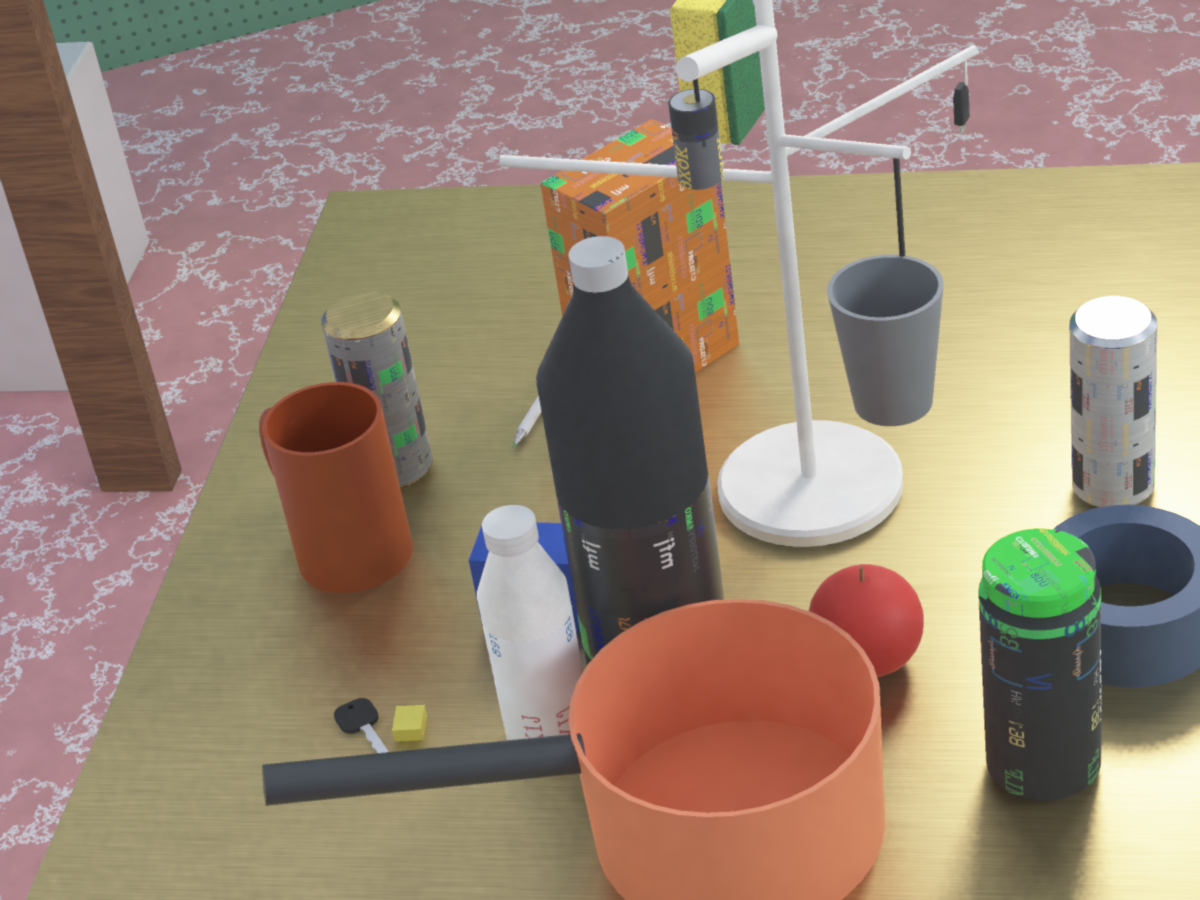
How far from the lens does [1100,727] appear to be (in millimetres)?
1358

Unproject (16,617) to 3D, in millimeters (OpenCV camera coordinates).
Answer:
(-734, 211, 3071)

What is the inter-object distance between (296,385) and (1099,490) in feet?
1.95

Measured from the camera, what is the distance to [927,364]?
141.5 centimetres

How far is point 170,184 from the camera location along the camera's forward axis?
3.89 metres

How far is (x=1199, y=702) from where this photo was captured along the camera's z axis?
1416 millimetres

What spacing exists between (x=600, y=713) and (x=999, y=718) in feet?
0.73

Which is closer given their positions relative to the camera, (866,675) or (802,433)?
(866,675)

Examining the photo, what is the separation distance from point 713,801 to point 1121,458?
35.3 cm

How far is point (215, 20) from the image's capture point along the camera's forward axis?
4234mm

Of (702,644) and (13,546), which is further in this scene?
(13,546)

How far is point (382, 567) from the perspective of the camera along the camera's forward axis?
1590 millimetres

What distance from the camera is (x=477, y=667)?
152.0cm

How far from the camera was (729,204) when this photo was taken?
190.9 cm

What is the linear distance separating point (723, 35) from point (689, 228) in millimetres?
182

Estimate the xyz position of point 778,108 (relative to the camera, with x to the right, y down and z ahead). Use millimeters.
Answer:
(105, -201, 1436)

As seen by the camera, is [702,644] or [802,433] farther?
[802,433]
